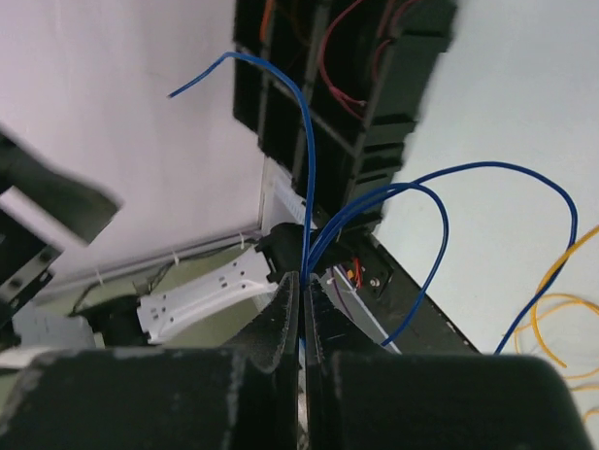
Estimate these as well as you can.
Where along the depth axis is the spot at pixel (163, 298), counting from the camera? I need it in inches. I'd estimate 20.1 inches.
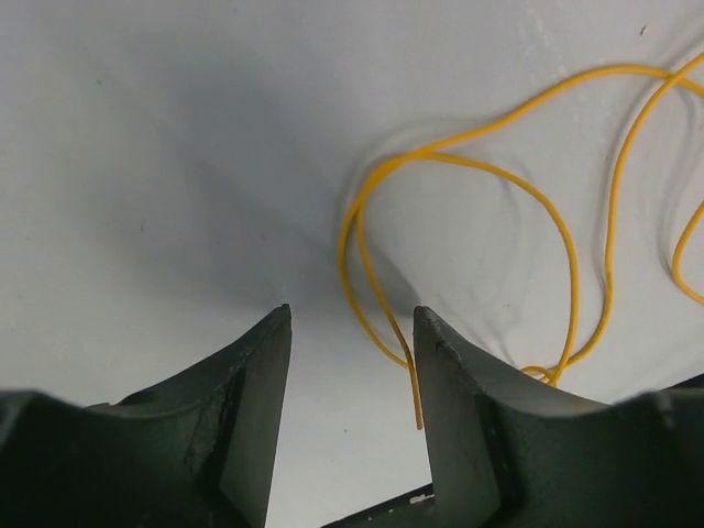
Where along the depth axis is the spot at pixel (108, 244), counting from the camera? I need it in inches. I'd estimate 5.6 inches.
